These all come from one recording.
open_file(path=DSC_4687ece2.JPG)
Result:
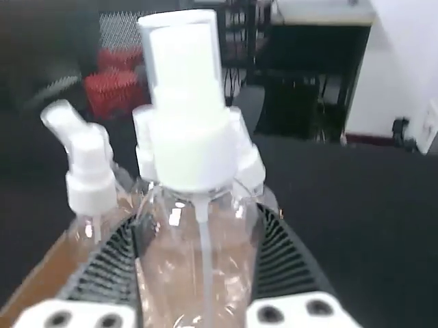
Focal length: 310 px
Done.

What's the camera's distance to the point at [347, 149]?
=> 37.5 cm
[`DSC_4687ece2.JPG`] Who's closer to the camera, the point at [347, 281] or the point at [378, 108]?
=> the point at [347, 281]
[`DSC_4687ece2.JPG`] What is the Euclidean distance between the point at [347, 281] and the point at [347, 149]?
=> 18.1 cm
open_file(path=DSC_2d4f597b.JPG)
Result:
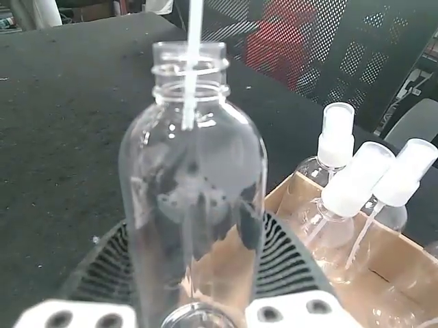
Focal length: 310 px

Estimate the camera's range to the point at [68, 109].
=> 37.7 cm
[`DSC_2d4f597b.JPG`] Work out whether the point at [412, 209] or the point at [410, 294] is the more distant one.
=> the point at [412, 209]
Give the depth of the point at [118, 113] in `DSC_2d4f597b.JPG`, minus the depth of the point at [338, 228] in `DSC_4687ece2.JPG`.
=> 9.7 cm
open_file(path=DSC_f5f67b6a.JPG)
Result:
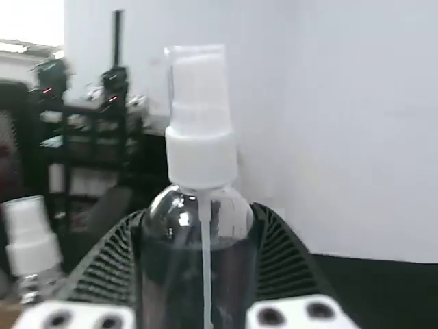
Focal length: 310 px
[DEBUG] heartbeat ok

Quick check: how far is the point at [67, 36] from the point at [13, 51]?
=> 65.5 cm
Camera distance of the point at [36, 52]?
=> 210.1 cm
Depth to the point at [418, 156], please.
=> 60.1 cm
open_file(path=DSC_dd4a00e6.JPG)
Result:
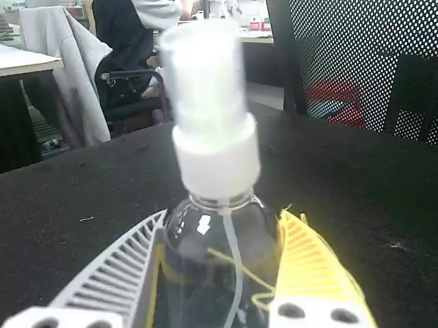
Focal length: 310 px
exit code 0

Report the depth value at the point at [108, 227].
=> 24.8 cm
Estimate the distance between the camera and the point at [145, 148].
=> 37.3 cm
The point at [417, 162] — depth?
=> 32.5 cm
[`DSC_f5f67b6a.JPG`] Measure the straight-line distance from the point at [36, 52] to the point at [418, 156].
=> 230.7 cm
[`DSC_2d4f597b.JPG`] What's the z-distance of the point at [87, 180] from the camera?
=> 30.6 cm
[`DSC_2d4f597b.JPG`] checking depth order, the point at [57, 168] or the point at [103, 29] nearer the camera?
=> the point at [57, 168]
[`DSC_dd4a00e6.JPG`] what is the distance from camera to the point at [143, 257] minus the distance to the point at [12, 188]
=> -20.4 cm
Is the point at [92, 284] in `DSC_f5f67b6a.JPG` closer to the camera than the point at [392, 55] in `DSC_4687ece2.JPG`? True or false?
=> true
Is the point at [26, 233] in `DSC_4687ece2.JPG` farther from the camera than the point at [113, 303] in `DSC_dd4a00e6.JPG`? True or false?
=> true
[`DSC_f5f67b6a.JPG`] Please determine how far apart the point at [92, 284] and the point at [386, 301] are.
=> 35.1 cm
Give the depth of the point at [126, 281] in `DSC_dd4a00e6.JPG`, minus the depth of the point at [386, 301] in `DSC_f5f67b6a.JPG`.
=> -24.7 cm
